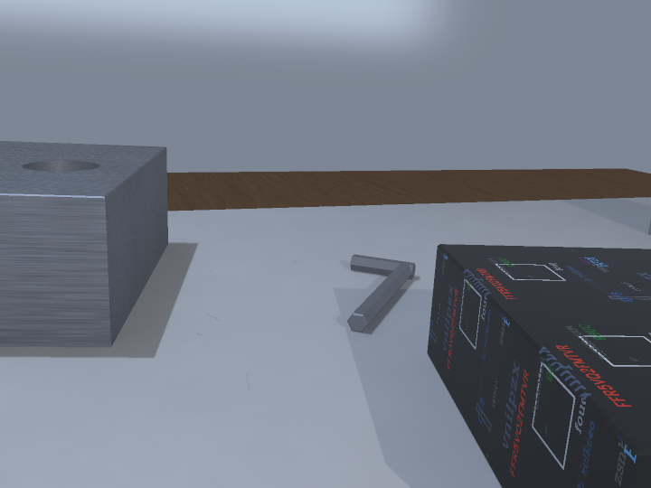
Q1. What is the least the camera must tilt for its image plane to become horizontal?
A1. approx. 75 deg

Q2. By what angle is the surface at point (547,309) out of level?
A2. approx. 0 deg

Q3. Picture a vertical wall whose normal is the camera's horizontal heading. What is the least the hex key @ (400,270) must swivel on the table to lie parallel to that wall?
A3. approx. 70 deg

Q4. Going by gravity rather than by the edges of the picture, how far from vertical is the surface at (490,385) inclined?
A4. approx. 0 deg

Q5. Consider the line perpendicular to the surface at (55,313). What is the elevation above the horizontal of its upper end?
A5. approx. 0 deg

